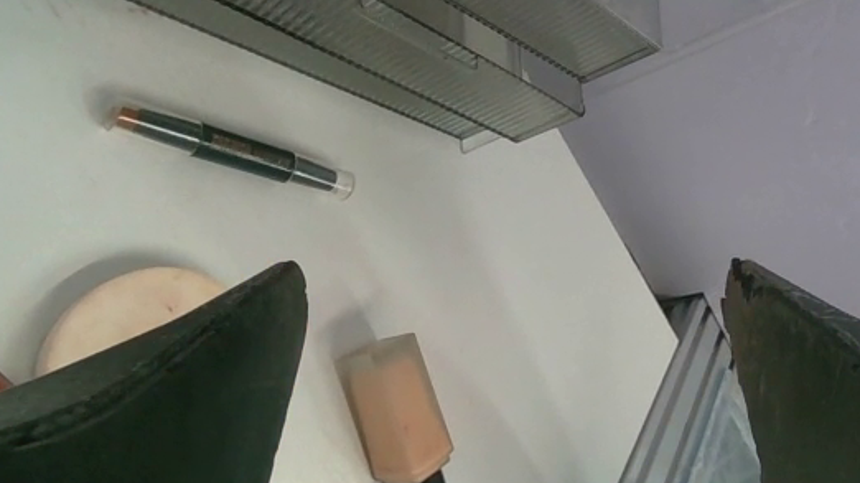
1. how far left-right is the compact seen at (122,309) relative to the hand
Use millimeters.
left: 155
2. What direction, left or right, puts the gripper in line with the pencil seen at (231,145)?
left
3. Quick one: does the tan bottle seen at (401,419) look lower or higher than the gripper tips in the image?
Lower
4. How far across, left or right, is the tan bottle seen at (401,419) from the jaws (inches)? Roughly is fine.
left: 2
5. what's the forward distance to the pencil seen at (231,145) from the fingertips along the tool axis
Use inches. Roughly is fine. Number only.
6
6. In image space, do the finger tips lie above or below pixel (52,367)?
Above
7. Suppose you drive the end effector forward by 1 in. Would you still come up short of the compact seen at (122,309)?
Yes
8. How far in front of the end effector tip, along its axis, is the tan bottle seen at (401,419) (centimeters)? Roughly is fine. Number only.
5
